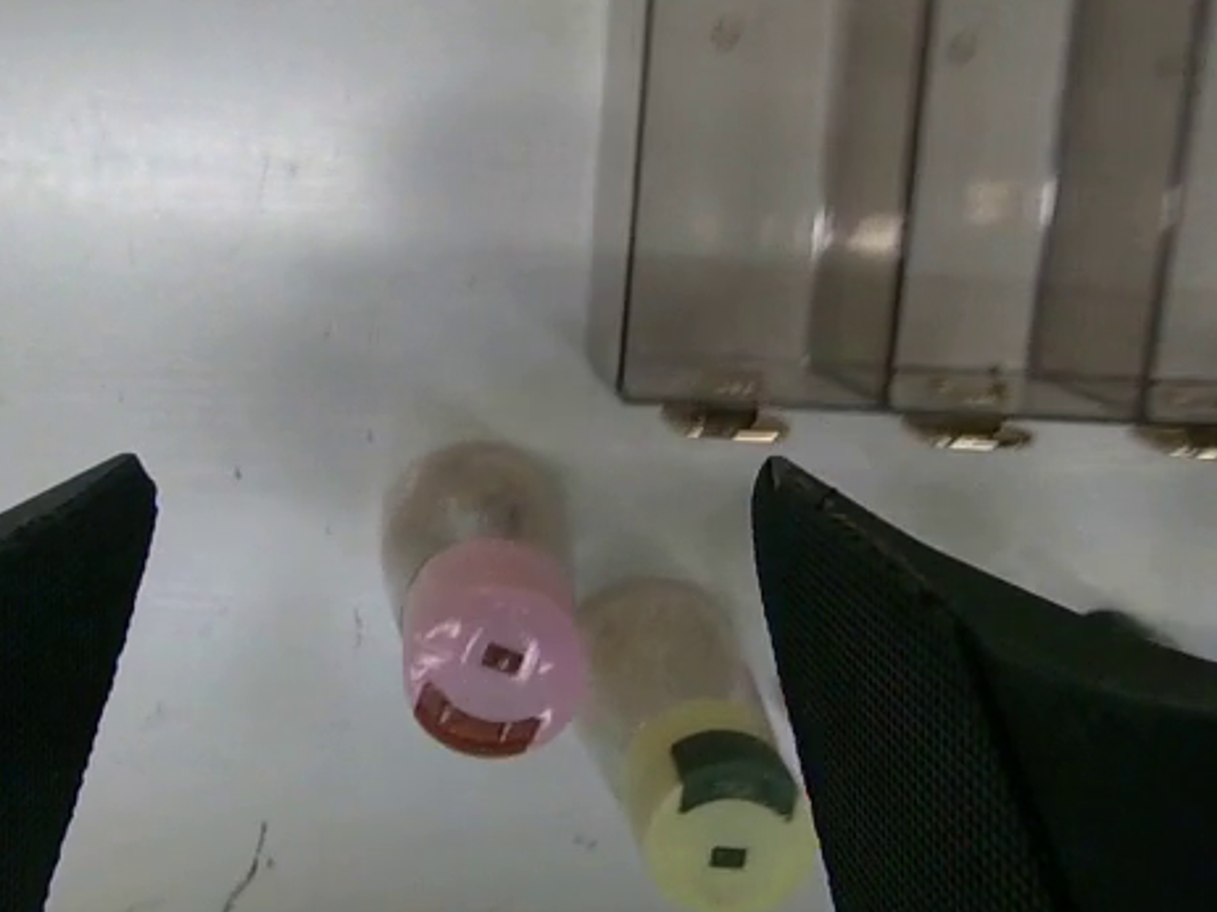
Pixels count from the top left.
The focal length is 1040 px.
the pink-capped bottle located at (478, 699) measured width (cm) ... 4.7
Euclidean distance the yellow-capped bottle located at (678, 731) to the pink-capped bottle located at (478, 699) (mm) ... 63
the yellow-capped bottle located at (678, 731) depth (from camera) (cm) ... 28.3
